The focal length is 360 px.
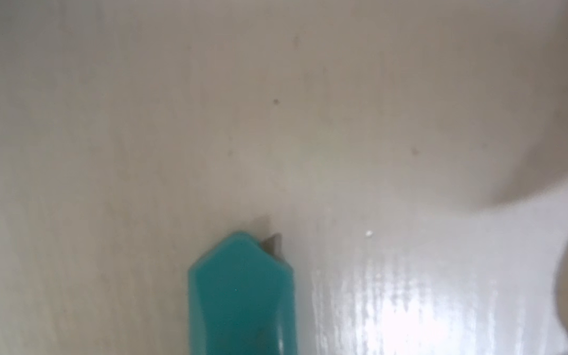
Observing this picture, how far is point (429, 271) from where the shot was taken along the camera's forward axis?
0.267 ft

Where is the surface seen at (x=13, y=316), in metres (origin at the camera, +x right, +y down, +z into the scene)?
(-0.066, 0.032, 0.077)

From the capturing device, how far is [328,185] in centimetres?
7.7

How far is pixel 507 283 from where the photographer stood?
0.082m

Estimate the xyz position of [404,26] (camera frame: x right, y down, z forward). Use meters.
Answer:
(0.021, -0.025, 0.071)

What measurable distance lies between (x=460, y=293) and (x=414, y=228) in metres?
0.019

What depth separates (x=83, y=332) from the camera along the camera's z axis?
0.079 meters

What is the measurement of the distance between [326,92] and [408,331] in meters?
0.056

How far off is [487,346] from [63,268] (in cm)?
10.2

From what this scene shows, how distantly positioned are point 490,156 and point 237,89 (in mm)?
52

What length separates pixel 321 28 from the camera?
0.232 ft

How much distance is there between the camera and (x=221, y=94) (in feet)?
0.236

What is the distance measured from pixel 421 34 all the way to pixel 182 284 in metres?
0.068

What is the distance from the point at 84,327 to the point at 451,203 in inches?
3.48

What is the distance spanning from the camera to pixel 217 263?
0.243ft

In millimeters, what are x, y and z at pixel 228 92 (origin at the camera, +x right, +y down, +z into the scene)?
(-11, -15, 72)

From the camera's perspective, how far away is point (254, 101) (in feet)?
0.238

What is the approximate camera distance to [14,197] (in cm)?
7.2
